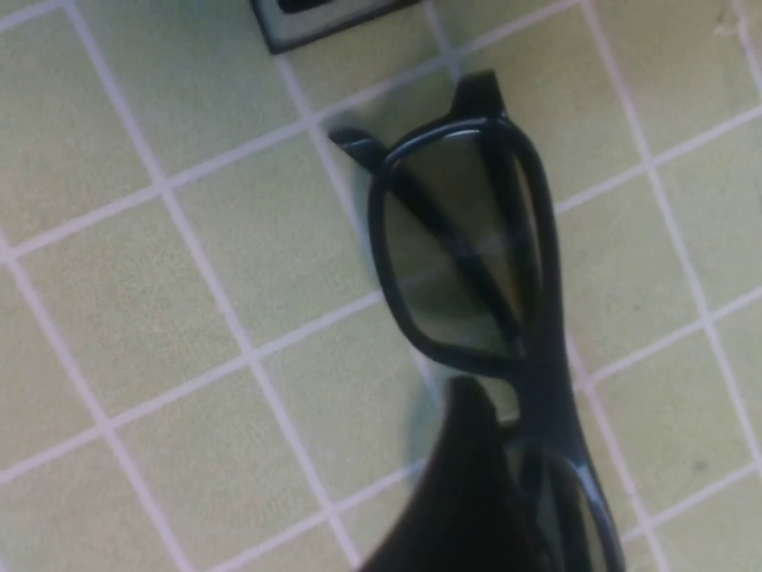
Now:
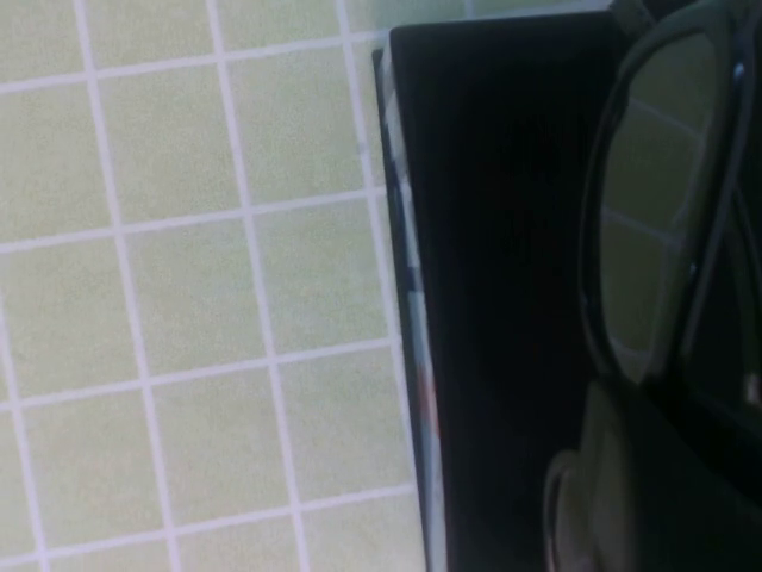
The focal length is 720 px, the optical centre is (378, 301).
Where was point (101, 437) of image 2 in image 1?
out of view
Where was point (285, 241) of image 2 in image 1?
out of view
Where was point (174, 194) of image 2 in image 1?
out of view
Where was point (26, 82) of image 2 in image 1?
out of view
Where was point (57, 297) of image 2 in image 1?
out of view
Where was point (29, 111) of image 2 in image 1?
out of view
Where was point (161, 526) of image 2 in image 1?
out of view
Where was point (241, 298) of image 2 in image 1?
out of view
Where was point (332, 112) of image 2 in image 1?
out of view
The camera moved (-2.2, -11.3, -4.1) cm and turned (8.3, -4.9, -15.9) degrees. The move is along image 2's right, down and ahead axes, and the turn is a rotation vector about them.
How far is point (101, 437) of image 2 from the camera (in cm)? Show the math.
Same point in image 1: out of view, so can't triangulate
Depth ≈ 22.0 cm
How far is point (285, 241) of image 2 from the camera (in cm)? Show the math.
Same point in image 1: out of view, so can't triangulate
Depth ≈ 22.3 cm
